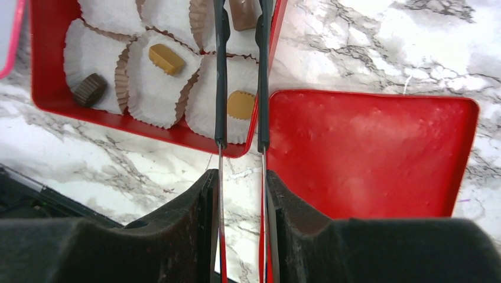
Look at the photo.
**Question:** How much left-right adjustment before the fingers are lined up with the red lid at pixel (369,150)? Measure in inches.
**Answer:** right 5.0in

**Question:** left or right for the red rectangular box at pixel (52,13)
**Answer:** left

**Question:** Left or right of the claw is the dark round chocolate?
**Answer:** left

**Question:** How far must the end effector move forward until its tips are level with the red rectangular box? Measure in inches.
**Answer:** about 5.9in

